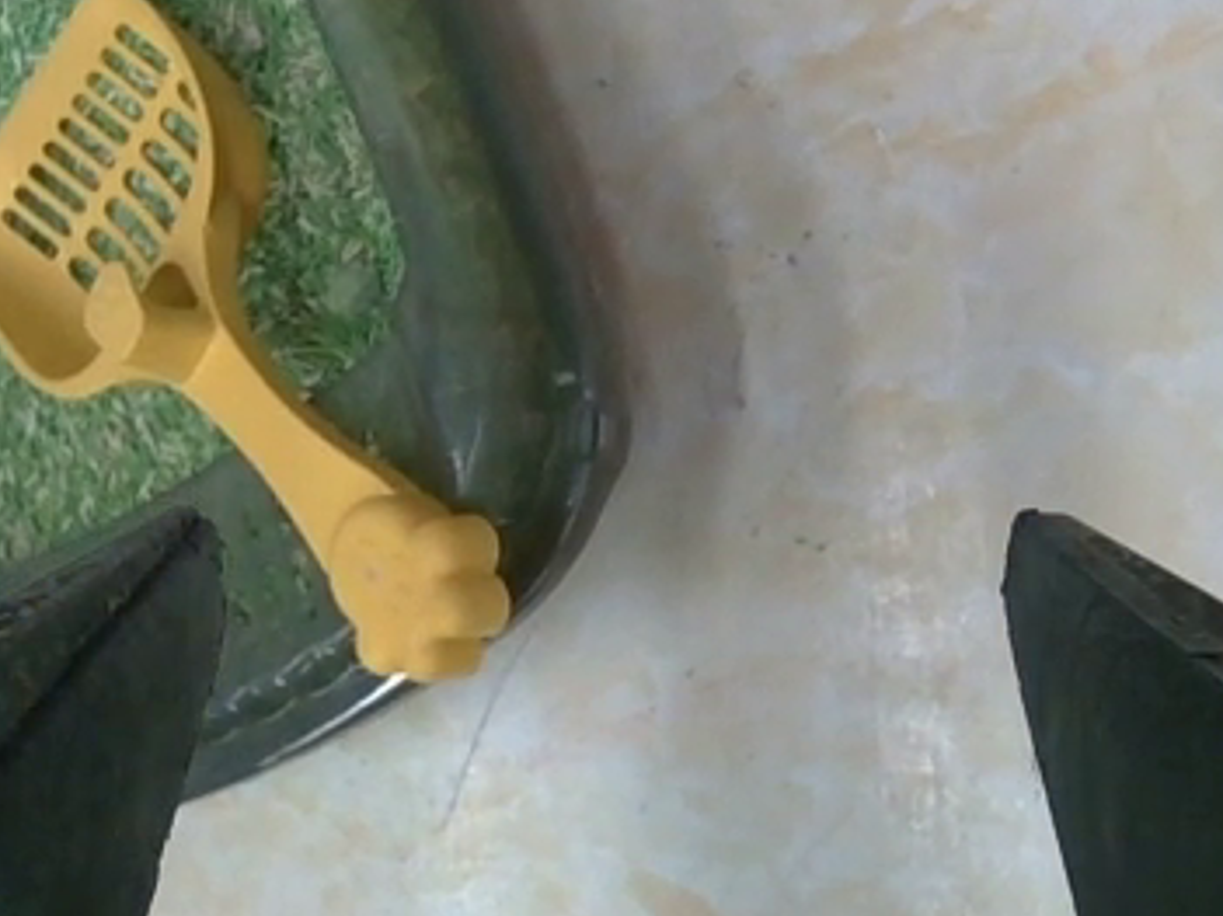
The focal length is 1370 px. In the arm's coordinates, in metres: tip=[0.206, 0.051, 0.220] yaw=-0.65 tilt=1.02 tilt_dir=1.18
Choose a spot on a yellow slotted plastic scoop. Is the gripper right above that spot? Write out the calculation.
Yellow slotted plastic scoop: pixel (109, 207)
Spot straight below the gripper: (953, 505)
Gap right in the image: about -0.245 m
Gap up in the image: about 0.086 m
Image right, in the arm's axes = (cos(yaw), sin(yaw)) = (cos(-0.65), sin(-0.65)) = (0.796, -0.605)
Image up, in the arm's axes = (-sin(yaw), cos(yaw)) = (0.605, 0.796)
Move = gap right * image right + gap up * image up = -0.245 * (0.796, -0.605) + 0.086 * (0.605, 0.796) = (-0.143, 0.217) m
Target = tip + move = (0.206, 0.051) + (-0.143, 0.217) = (0.063, 0.268) m
Distance to move = sqrt((-0.143)^2 + 0.217^2) = 0.260 m
Lined up (within 0.02 m)? 0.260 >= 0.02, so no
